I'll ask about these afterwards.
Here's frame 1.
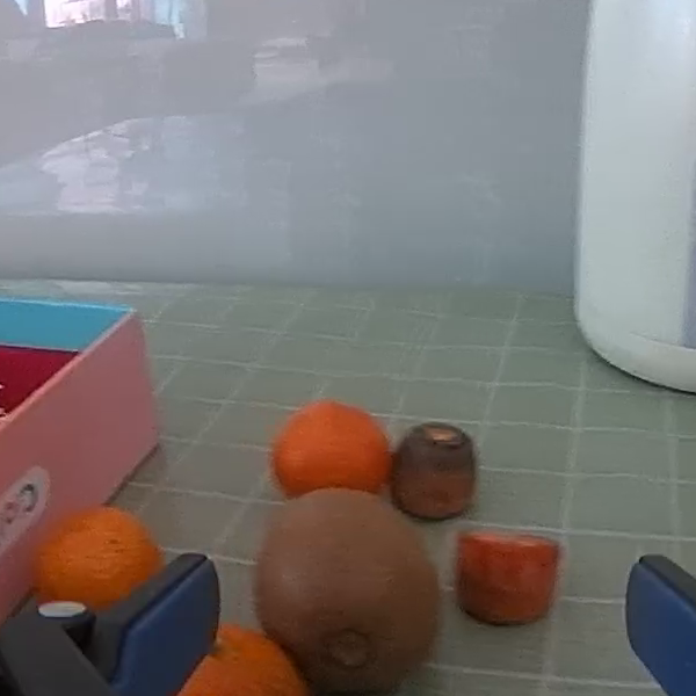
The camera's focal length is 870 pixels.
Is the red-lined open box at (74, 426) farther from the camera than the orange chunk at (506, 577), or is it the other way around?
The red-lined open box
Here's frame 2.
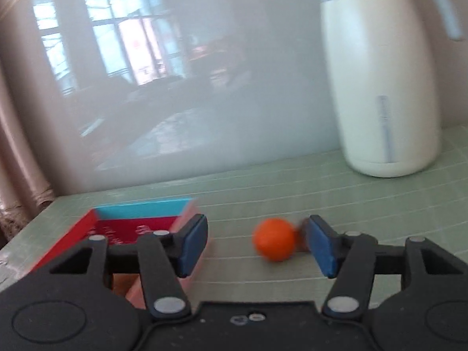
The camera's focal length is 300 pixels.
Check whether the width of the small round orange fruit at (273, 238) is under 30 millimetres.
No
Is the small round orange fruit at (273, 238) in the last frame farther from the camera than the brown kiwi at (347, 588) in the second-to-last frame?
Yes
